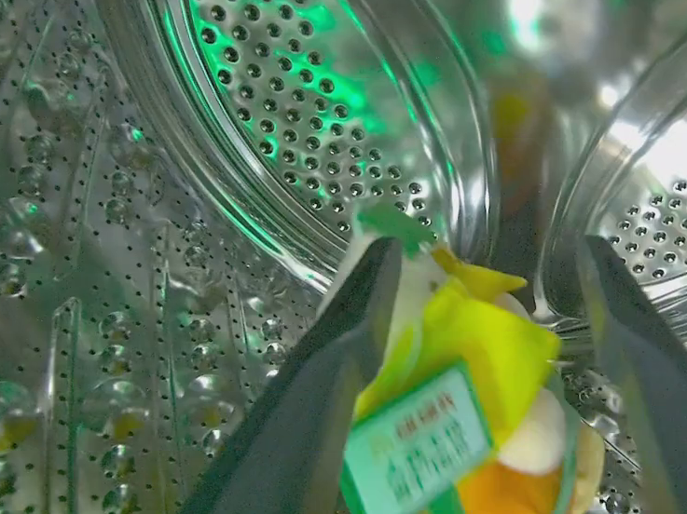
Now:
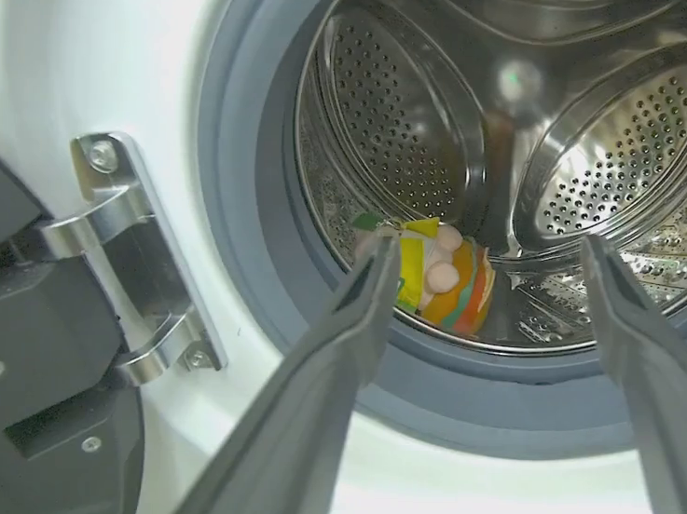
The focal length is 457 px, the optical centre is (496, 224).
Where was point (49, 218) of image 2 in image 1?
out of view
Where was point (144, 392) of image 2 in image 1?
out of view
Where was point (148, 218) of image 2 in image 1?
out of view
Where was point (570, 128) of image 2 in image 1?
[659, 104]
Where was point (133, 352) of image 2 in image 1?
out of view
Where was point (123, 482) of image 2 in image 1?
out of view
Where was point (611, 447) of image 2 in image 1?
out of view
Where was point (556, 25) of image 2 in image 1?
out of view
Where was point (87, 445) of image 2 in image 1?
out of view
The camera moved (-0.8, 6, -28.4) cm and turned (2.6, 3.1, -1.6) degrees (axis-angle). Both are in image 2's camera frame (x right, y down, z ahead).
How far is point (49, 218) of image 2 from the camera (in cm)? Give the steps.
Match in image 1: out of view, so can't triangulate
Depth ≈ 19.5 cm
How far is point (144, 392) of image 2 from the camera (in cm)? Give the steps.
Match in image 1: out of view, so can't triangulate
Depth ≈ 26.0 cm
